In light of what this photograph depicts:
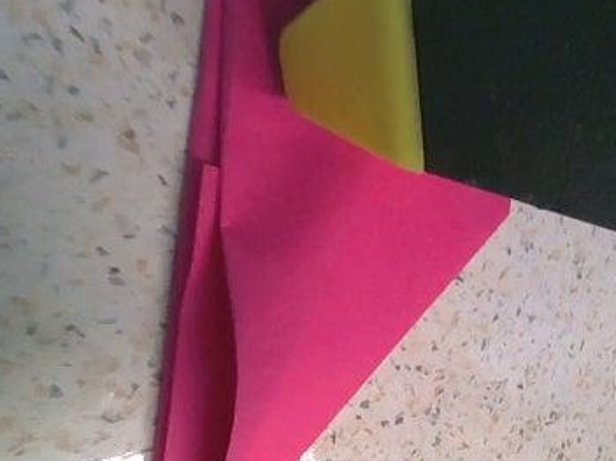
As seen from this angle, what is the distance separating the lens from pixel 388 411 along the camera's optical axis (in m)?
0.166

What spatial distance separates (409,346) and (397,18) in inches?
3.51

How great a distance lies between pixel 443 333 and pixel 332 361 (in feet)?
0.122

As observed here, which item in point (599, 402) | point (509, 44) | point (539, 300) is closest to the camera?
point (509, 44)

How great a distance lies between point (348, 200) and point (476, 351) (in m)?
0.063

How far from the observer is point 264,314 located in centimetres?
14.0

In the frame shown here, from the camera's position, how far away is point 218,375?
13.5cm

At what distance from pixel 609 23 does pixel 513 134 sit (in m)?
0.019

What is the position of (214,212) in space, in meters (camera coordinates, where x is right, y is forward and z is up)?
(-0.018, 0.132, 0.003)

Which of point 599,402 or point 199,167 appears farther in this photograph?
point 599,402

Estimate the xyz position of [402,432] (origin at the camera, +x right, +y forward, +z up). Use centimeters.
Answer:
(2.4, 16.9, -5.1)

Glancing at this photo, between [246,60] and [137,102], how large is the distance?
2.3cm

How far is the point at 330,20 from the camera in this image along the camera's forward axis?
11.7cm

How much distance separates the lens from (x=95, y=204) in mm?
124

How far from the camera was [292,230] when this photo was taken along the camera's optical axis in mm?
143

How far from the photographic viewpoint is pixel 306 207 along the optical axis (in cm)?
14.5

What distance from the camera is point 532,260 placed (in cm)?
19.4

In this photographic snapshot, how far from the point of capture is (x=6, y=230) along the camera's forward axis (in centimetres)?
11.5

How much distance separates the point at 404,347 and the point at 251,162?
2.48 inches

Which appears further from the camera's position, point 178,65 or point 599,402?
point 599,402

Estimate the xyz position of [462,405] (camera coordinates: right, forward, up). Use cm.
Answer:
(4.2, 18.1, -4.8)

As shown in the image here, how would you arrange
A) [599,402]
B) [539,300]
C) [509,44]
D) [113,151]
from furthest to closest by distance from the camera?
[599,402]
[539,300]
[113,151]
[509,44]

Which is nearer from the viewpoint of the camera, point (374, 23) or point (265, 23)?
point (374, 23)
